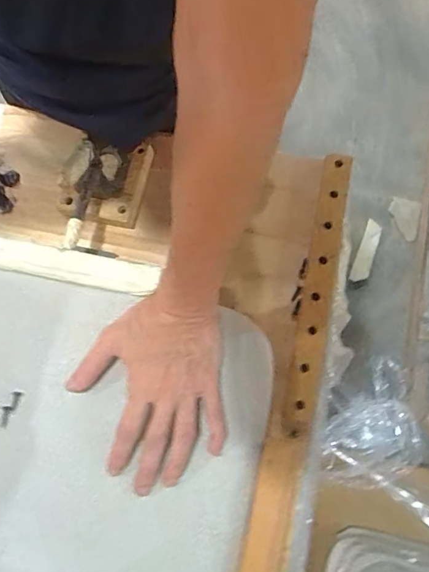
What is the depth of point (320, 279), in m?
0.474
